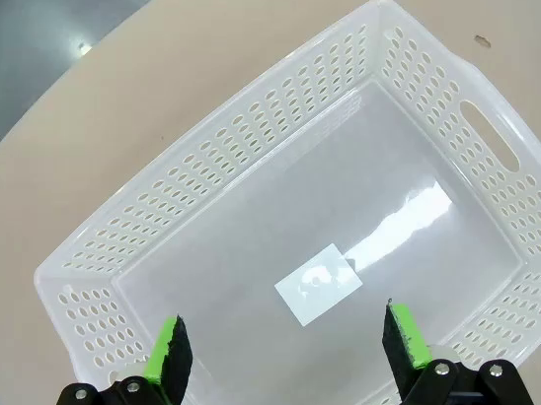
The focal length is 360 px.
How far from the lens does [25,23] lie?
1139mm

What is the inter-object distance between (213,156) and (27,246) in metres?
0.213

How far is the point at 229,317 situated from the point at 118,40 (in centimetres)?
26.6

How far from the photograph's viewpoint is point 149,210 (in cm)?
22.2

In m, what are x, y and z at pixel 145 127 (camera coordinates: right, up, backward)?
(-0.101, 0.061, -0.275)

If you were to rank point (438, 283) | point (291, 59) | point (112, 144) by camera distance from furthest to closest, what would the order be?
point (112, 144)
point (438, 283)
point (291, 59)

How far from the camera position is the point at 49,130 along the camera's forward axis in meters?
0.292

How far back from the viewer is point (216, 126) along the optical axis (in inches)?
7.51

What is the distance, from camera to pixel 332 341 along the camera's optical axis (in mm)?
230

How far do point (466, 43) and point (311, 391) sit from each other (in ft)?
0.980

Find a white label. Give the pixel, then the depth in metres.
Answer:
(318,283), 0.238 metres

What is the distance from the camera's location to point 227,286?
0.247 meters

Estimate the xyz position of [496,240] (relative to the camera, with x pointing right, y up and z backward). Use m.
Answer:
(0.163, -0.027, -0.223)

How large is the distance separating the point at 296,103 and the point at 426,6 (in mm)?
162

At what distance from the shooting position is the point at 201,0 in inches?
11.34

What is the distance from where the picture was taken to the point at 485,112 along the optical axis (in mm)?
176

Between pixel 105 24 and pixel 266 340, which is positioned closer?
pixel 266 340

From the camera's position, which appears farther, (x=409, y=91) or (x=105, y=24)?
(x=105, y=24)
